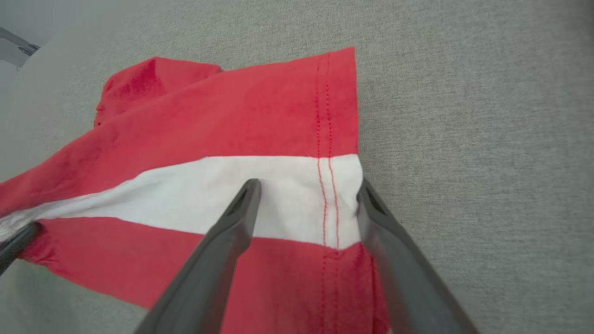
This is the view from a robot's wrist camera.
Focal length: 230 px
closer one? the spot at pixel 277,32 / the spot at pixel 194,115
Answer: spot at pixel 194,115
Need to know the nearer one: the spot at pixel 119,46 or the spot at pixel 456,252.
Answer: spot at pixel 456,252
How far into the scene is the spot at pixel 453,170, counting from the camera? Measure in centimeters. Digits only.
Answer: 12.9
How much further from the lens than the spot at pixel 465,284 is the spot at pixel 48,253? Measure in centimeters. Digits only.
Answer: 7.6
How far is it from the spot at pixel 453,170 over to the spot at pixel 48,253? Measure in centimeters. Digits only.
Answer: 32.7
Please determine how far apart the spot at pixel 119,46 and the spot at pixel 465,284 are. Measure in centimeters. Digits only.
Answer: 38.7
